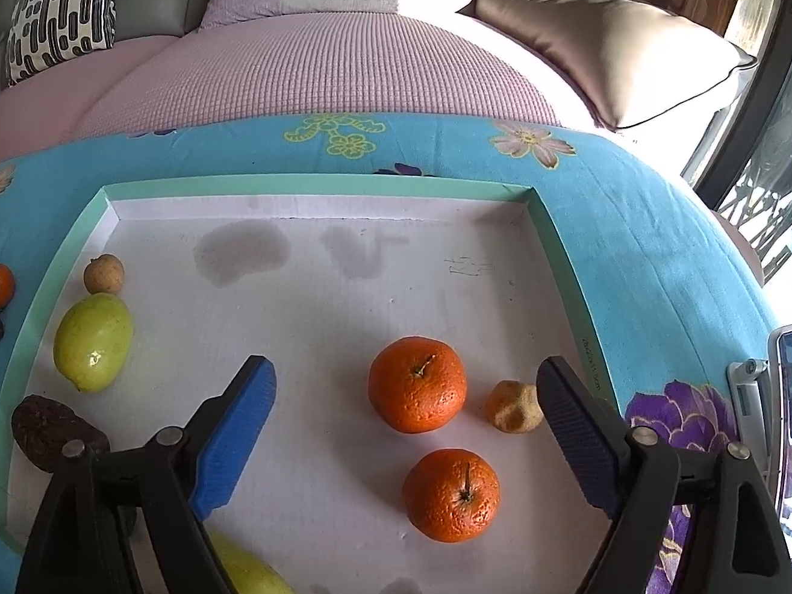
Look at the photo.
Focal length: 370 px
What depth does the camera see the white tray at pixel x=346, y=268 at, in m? 0.200m
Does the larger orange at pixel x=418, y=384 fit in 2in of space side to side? Yep
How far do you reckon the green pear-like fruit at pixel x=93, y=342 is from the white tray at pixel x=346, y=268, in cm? 13.8cm
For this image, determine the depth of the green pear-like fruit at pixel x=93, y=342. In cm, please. 11.9cm
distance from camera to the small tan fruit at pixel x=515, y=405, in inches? 5.4in
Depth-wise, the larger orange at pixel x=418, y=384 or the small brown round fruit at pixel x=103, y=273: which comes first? The larger orange
